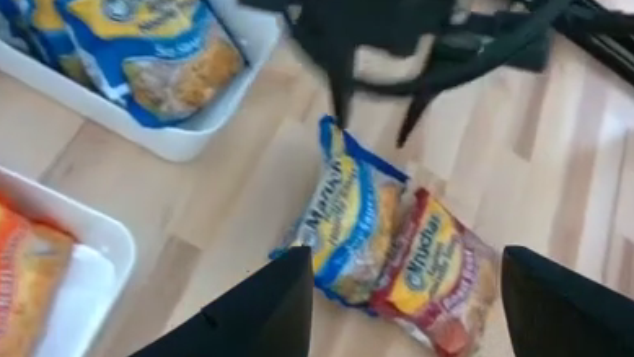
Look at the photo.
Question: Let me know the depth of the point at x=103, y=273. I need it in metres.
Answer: roughly 0.389 m

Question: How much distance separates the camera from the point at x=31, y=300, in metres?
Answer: roughly 0.338 m

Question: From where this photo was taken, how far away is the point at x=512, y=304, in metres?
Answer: roughly 0.096 m

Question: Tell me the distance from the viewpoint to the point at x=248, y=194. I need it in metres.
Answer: roughly 0.459 m

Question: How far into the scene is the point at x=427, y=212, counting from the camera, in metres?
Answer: roughly 0.481 m

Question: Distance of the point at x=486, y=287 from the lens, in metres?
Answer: roughly 0.471 m

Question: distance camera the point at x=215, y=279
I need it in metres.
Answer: roughly 0.426 m

